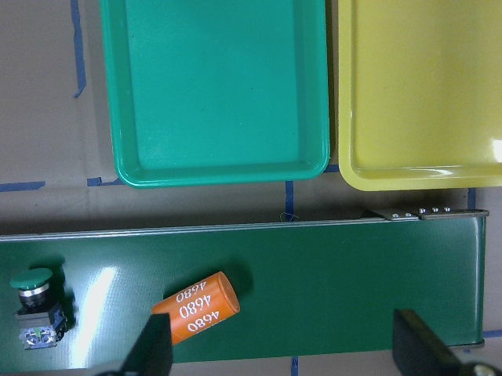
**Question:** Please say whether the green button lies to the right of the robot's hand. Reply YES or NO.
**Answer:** NO

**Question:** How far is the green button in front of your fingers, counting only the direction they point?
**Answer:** That'd be 216 millimeters.

